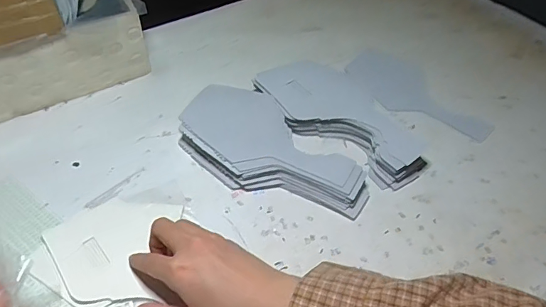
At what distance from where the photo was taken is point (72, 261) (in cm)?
39.7

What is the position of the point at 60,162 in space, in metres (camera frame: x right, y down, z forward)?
(-0.233, 0.010, 0.484)

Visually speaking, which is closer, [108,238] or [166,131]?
[108,238]

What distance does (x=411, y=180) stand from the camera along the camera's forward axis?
1.542 feet

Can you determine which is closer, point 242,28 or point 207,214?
point 207,214

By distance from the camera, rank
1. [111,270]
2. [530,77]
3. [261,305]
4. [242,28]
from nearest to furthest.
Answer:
[261,305] → [111,270] → [530,77] → [242,28]

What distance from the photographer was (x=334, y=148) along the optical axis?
50.7cm

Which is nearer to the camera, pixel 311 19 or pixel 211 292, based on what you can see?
pixel 211 292

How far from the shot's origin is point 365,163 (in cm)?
49.1

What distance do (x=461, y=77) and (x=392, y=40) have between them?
116mm

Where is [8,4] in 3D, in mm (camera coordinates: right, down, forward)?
(-263, -149, 440)

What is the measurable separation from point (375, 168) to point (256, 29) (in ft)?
1.043

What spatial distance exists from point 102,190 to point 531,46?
624 mm

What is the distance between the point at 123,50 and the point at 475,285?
46.5 centimetres

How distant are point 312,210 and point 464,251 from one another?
148 mm

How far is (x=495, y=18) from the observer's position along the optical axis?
71.2cm

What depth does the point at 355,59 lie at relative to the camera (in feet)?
1.995

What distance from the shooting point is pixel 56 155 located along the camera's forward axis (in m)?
0.490

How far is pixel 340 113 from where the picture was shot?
1.672ft

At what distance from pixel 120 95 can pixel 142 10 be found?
0.362 feet

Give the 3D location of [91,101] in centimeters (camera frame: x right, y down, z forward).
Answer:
(-22.8, -6.5, 55.3)

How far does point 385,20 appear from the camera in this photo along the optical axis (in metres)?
0.702

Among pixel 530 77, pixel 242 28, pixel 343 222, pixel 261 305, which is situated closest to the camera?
pixel 261 305
